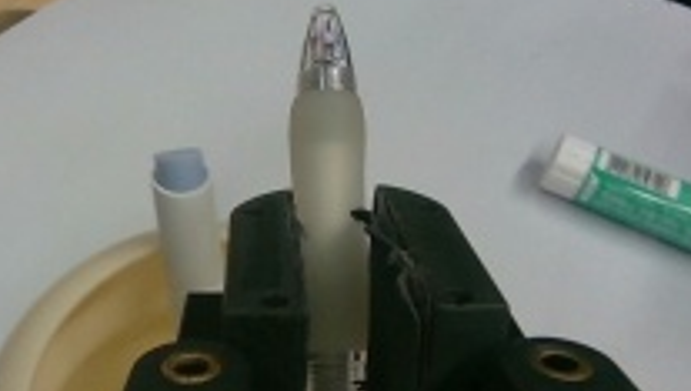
Question: distance from the white stick at pixel x=185, y=218 to the frosted pen at pixel x=325, y=172?
Answer: 5.8cm

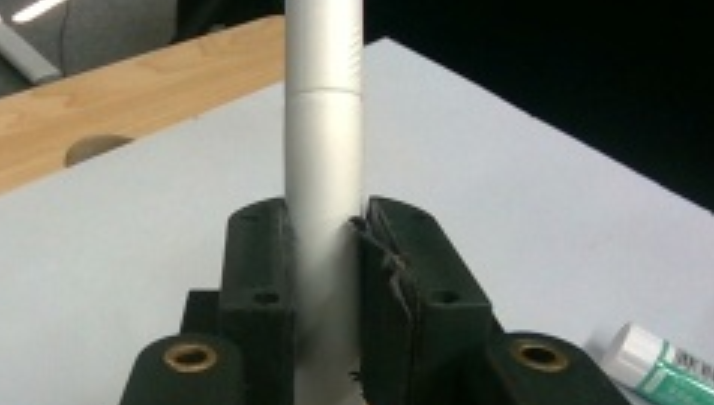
Question: distance from the surface at x=52, y=376 to the white marker at pixel x=328, y=160?
Answer: 18.0cm

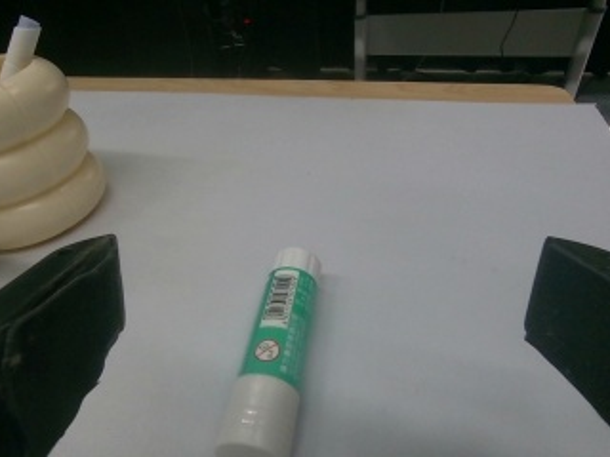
Question: distance from the bench at pixel x=450, y=191 to the green-and-white glue stick at pixel x=279, y=347?
Answer: 16.8cm

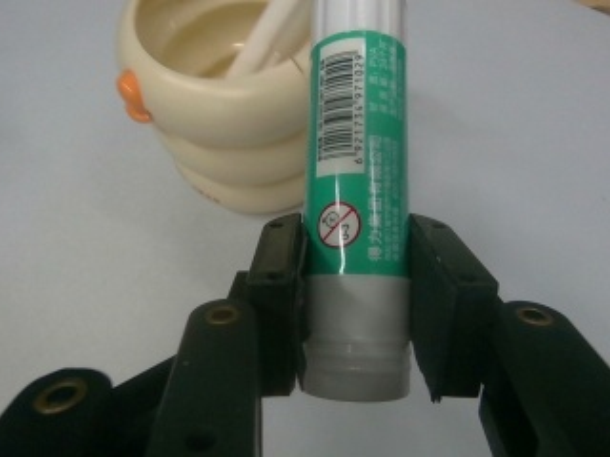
Question: distance from the green-and-white glue stick at pixel x=357, y=162 to the surface at x=195, y=271?
Answer: 16.1cm

